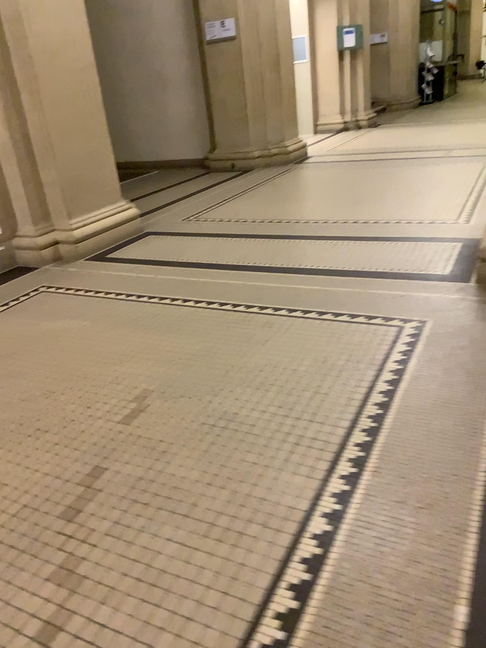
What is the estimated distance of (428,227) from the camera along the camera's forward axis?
12.4ft

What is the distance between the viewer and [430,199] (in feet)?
14.8

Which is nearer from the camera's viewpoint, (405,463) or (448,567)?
(448,567)

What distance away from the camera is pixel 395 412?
1.82m

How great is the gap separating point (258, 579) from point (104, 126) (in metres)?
3.83

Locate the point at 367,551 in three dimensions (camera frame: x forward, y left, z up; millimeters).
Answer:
(1308, -304, -571)

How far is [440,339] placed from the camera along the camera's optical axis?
2.27 meters

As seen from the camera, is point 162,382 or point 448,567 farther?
point 162,382

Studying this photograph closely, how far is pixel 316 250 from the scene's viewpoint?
3621 millimetres

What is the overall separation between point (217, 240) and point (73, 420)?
7.76 ft

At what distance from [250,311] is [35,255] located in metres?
2.03

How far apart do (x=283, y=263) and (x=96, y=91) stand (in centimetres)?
194

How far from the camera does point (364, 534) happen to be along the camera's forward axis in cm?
136

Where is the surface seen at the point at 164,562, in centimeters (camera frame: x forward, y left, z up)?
(135, 19, -61)

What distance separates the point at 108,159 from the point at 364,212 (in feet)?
6.92

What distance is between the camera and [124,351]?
2486 millimetres

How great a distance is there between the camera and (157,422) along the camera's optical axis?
1925 mm

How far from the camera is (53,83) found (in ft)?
12.4

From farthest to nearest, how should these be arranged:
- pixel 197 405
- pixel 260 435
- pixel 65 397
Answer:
pixel 65 397 > pixel 197 405 > pixel 260 435

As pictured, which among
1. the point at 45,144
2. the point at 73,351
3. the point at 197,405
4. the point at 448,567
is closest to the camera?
the point at 448,567

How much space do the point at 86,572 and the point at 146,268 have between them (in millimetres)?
2501

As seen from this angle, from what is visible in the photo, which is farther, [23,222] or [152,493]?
[23,222]

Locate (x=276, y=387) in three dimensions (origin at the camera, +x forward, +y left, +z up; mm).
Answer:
(2055, -130, -269)
